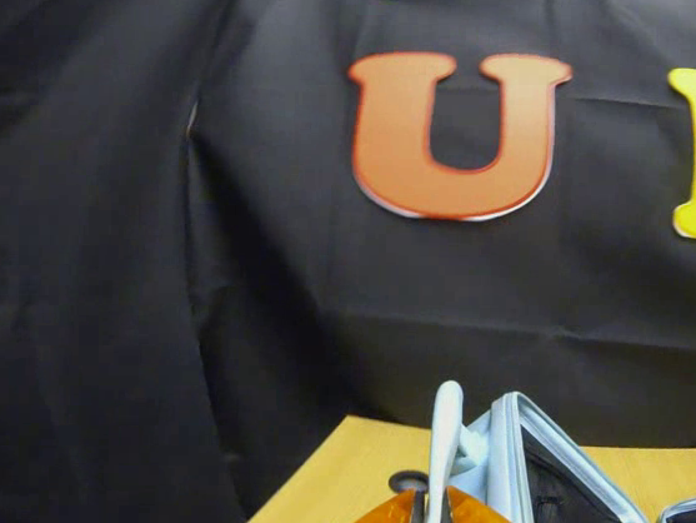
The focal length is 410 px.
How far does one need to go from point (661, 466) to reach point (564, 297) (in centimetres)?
31.2

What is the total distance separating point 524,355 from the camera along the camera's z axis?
44.3cm

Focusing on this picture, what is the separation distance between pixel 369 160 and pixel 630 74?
0.39m

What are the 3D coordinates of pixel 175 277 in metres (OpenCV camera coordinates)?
(-0.267, 0.017, 0.572)

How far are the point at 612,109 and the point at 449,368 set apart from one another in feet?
1.47

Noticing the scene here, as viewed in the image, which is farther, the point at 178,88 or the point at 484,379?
the point at 178,88

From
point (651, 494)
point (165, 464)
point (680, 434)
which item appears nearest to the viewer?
point (651, 494)

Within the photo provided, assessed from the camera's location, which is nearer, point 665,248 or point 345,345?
point 665,248

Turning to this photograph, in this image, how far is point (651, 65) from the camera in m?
0.36

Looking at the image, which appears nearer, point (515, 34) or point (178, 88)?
point (515, 34)

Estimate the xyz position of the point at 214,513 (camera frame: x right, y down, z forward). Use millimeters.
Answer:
(-264, 468, 531)

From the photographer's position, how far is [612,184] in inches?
15.60

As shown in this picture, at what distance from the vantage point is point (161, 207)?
56.6cm

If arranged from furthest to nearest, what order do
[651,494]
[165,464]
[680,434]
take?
1. [165,464]
2. [680,434]
3. [651,494]

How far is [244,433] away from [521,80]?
28.77 inches

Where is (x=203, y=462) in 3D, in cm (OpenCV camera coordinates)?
(-26.0, 35.3, 54.8)

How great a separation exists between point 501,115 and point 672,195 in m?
0.25

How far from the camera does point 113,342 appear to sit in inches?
19.72

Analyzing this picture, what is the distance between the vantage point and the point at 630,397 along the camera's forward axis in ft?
1.26

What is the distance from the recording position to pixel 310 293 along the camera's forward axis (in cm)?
54.4

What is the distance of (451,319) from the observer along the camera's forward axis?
0.48 metres

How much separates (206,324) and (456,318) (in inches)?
14.68

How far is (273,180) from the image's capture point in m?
0.56
